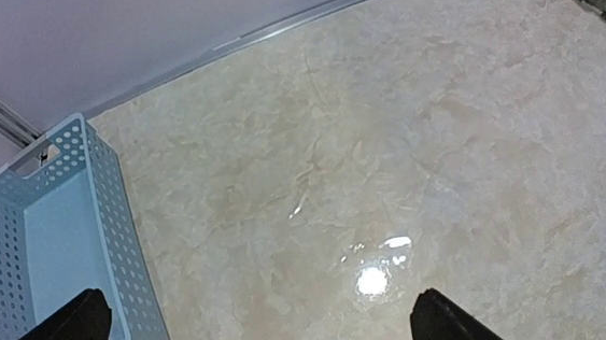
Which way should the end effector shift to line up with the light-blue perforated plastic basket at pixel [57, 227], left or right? Left
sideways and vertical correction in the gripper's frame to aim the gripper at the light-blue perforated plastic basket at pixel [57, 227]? Left: 27.7 centimeters / down: 22.0 centimeters
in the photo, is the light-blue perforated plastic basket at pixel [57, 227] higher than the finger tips Yes
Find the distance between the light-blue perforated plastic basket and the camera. 43.7 centimeters
